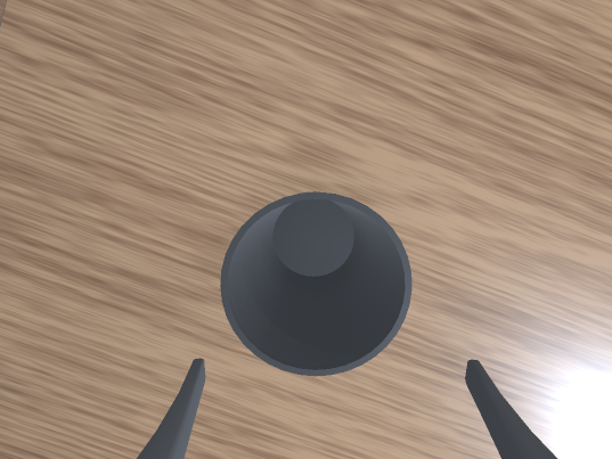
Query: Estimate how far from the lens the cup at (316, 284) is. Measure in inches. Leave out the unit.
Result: 12
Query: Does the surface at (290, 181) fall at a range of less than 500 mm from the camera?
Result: yes
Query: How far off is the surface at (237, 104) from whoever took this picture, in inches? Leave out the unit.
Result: 12
